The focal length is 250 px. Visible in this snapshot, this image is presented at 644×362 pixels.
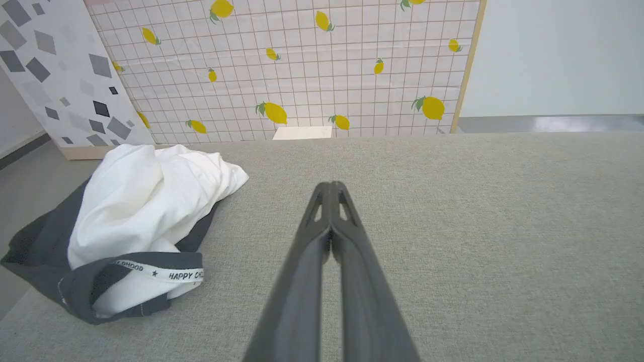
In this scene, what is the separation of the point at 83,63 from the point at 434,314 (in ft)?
4.296

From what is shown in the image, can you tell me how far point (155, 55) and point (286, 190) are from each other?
875 mm

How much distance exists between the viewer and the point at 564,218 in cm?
25.9

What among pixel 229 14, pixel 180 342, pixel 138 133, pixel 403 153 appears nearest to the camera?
pixel 180 342

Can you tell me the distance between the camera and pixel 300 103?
94.4cm

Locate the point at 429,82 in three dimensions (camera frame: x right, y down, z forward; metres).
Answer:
(0.386, -0.312, 0.854)

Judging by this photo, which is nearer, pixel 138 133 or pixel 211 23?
pixel 211 23

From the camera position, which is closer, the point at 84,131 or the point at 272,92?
the point at 272,92

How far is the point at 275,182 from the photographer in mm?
358

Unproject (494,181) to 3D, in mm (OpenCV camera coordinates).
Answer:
(230, 12, 319)

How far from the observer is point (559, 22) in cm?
85.5

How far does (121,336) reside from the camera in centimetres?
21.0

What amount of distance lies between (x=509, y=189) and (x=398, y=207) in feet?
0.479

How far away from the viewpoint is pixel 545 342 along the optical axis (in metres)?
0.176

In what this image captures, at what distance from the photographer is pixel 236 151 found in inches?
17.80

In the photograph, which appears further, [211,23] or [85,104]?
[85,104]

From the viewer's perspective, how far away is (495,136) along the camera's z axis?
0.428 meters

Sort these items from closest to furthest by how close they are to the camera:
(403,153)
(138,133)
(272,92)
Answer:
(403,153)
(272,92)
(138,133)

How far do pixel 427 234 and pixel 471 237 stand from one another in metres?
0.044

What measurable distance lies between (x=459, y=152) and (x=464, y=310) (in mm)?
255

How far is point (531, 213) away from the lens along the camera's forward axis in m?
0.271

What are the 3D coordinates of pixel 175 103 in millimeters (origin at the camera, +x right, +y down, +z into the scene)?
(-571, -272, 985)

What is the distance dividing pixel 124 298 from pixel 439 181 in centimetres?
35.4
